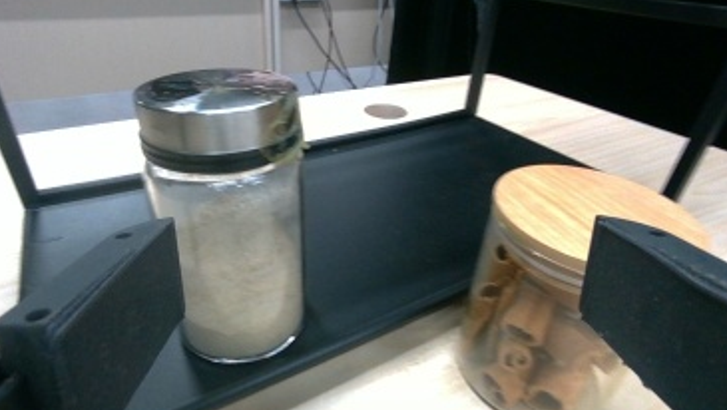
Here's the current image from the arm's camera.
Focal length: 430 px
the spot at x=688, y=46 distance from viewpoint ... 79cm
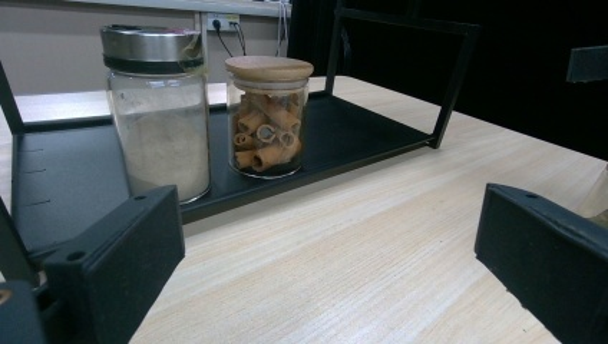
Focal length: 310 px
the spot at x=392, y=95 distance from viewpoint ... 78cm
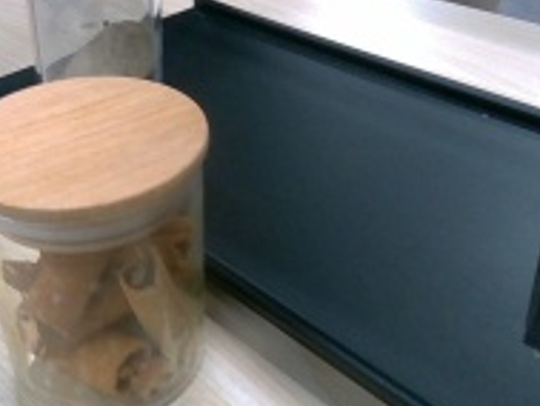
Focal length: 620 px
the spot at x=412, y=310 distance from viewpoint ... 28cm
